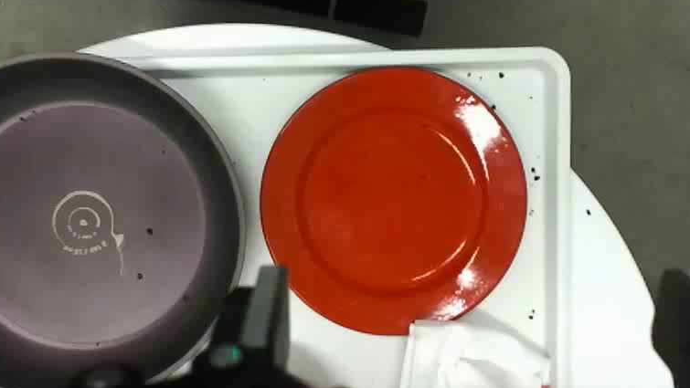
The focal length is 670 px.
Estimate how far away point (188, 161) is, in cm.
62.8
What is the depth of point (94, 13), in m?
1.34
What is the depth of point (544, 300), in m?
0.69
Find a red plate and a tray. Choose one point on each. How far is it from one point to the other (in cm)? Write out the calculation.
Red plate: pixel (395, 200), depth ≈ 64.9 cm
Tray: pixel (557, 254), depth ≈ 66.7 cm
Offset in the image plane ≈ 17.1 cm
Depth offset = 66.7 - 64.9 = 1.8 cm
Distance = √(offset in the image plane² + depth offset²) = √(17.1² + 1.8²) = 17.2 cm
